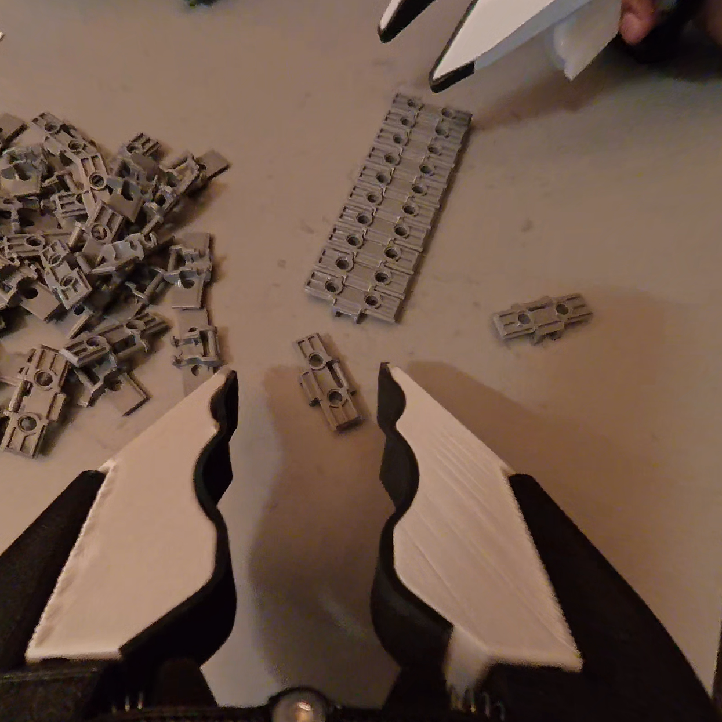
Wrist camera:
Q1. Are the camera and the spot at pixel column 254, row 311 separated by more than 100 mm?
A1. yep

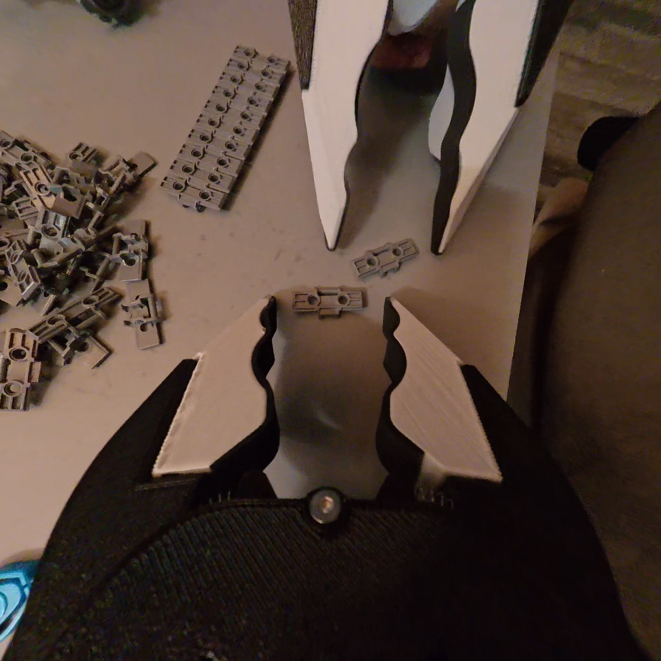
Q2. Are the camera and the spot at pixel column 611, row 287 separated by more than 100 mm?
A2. yep

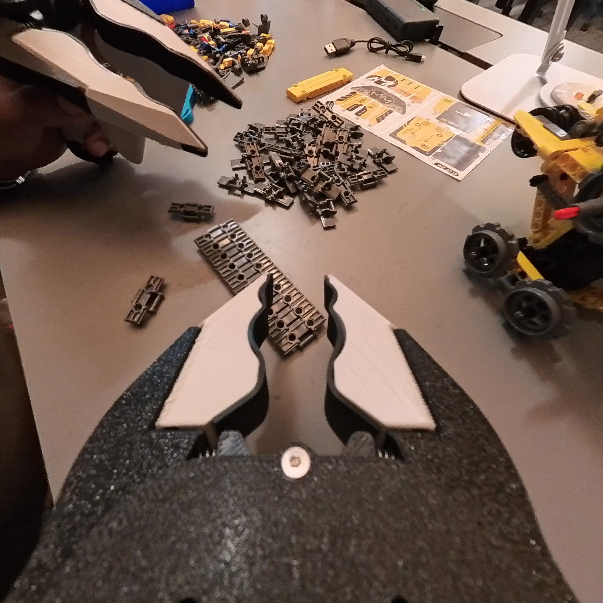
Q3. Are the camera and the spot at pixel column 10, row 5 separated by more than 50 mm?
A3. yep

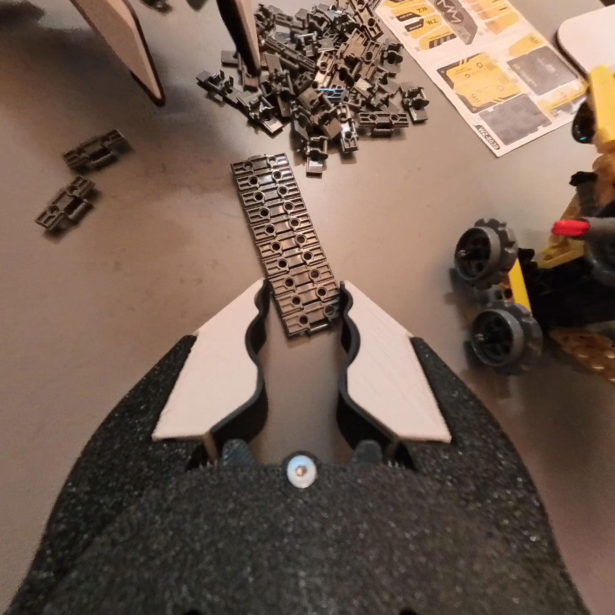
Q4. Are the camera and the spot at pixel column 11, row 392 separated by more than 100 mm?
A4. yep

